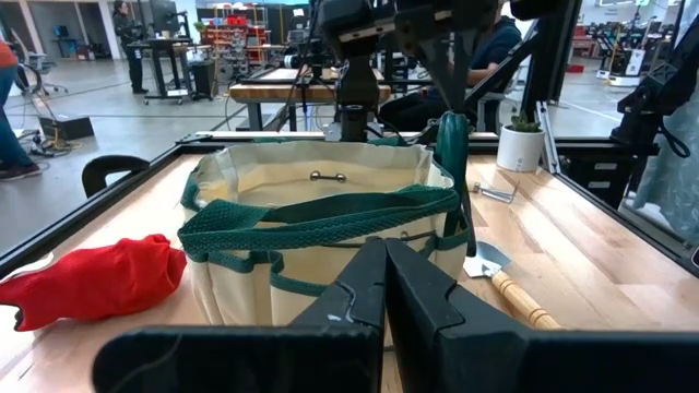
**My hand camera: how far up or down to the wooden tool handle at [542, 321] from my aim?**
13.6 cm down

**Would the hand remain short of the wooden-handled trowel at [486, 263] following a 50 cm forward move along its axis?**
Nope

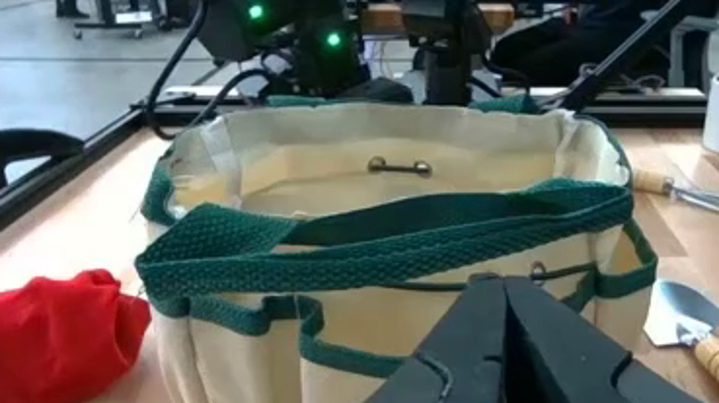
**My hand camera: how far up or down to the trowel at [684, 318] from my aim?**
14.6 cm down

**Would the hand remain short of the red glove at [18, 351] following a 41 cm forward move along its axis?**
Nope

